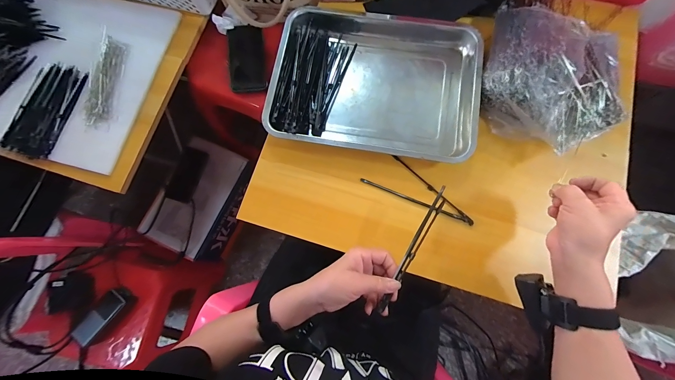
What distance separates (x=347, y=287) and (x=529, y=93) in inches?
15.09

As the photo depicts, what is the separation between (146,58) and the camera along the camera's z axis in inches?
23.75

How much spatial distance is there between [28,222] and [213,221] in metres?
0.370

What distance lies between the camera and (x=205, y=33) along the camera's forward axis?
61.4 cm

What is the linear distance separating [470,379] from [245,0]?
3.815 feet

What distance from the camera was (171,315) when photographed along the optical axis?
944 millimetres

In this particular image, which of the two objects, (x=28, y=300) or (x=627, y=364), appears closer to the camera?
(x=627, y=364)

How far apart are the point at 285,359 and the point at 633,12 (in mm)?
833

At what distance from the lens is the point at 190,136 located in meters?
0.812

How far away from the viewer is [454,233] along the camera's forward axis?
1.484 feet

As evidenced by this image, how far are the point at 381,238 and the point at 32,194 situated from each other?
768mm

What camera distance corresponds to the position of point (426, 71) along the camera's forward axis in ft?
1.708

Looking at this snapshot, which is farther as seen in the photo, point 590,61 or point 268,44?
point 268,44

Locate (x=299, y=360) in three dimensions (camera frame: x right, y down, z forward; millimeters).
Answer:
(-44, 197, 329)

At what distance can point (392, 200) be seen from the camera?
0.465 metres

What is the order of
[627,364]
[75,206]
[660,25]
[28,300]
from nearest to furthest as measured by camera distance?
[627,364], [660,25], [28,300], [75,206]

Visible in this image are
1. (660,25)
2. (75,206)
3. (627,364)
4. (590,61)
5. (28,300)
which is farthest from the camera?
(75,206)

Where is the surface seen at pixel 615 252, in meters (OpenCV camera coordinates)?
(0.434, 0.097, 0.442)

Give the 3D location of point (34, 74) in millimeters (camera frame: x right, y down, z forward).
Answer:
(-598, -228, 561)

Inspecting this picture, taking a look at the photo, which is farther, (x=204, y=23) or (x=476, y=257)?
(x=204, y=23)

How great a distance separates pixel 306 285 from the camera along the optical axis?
0.376 meters

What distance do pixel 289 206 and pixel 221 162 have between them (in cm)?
44.9

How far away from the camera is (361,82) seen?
0.520m
